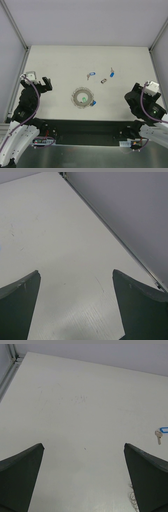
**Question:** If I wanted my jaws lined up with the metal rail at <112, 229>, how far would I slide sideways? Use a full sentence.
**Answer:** The side-to-side move that centers the gripper on the metal rail at <112, 229> is 4.9 inches to the right.

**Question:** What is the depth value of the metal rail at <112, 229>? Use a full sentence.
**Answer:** The estimated depth of the metal rail at <112, 229> from the camera is 19.0 inches.

